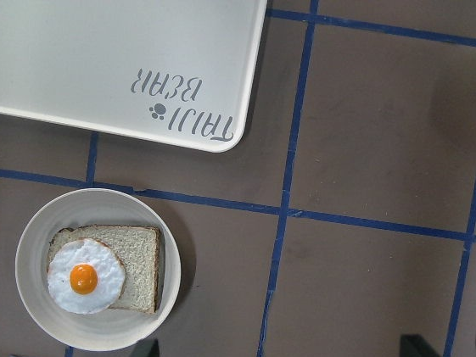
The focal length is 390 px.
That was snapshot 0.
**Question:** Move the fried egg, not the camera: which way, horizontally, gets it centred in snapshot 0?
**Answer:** right

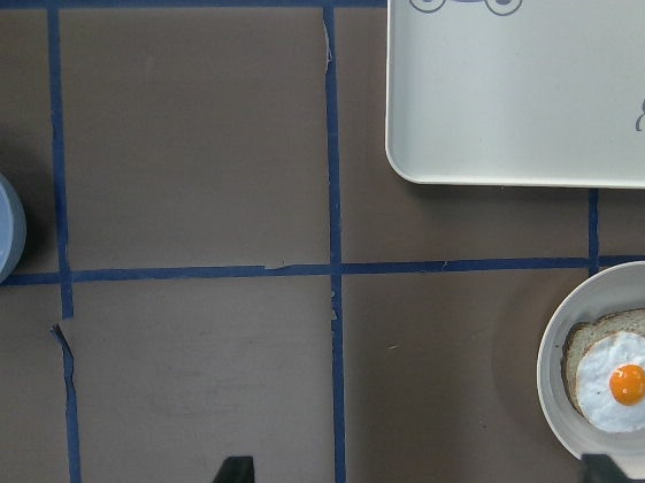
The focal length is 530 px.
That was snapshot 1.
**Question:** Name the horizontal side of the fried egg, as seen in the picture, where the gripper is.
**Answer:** left

